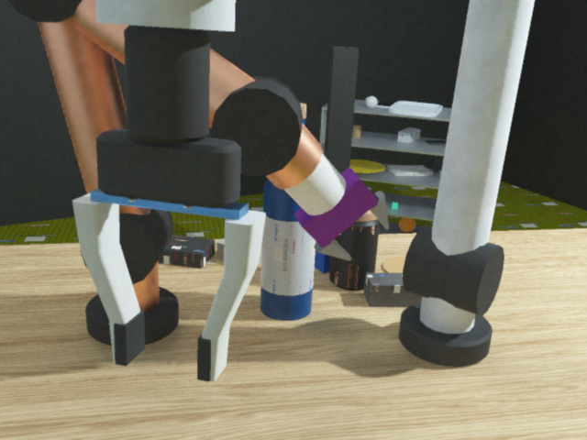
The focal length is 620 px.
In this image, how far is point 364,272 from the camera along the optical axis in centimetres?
96.3

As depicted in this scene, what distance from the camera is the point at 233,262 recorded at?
13.63 inches

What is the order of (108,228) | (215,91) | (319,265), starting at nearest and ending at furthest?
(108,228)
(215,91)
(319,265)

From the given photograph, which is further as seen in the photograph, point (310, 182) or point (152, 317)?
point (152, 317)

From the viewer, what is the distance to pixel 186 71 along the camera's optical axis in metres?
0.32

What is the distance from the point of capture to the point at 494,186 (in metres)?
0.74

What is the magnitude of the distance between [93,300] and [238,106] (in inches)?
14.90

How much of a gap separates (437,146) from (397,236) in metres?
1.68

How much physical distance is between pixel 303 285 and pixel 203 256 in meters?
0.23

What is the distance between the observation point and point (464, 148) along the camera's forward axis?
28.63 inches

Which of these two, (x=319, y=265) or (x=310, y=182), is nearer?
(x=310, y=182)

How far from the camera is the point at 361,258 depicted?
0.95 metres

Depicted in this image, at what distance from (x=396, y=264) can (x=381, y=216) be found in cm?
32.0

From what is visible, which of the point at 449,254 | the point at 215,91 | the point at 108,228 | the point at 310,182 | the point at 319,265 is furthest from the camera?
the point at 319,265

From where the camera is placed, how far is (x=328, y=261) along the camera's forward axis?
103.0 centimetres

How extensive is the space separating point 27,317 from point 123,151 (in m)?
0.60

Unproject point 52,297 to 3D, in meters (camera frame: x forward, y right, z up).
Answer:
(0.914, -0.353, -0.114)

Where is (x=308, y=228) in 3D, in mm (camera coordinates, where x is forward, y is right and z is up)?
(739, 18, -10)

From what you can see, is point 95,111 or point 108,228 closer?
point 108,228

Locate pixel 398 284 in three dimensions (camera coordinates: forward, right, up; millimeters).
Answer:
(918, 157, -97)

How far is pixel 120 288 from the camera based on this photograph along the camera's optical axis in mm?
382

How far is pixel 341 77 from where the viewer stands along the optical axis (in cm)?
207.8

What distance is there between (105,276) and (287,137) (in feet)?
0.98
